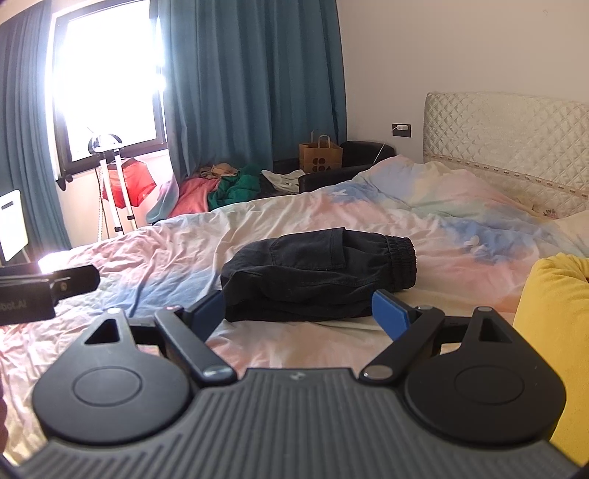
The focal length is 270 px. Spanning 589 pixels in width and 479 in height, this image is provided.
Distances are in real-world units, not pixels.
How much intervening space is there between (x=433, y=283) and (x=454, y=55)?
4.260 ft

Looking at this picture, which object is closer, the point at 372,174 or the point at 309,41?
the point at 372,174

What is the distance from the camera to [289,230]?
0.844m

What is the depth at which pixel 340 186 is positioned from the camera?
116.5cm

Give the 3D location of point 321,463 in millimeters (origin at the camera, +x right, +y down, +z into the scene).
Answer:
(4, 39, 33)

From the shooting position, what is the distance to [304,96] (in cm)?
203.4

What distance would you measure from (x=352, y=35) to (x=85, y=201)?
245.2 cm

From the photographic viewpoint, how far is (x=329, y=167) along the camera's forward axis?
6.515 ft

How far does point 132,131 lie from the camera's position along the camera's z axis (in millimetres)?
1765

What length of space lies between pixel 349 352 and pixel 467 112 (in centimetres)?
125.2

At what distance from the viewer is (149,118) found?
179.3 centimetres

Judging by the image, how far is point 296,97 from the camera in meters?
2.022

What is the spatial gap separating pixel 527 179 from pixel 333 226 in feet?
2.837

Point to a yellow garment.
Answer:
(552, 332)

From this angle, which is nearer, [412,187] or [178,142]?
[412,187]

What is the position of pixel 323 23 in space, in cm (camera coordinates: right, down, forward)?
(19.9, -175.4, 184.3)

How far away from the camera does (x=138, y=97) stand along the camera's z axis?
1.697 m

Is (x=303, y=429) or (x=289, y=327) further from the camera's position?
(x=289, y=327)
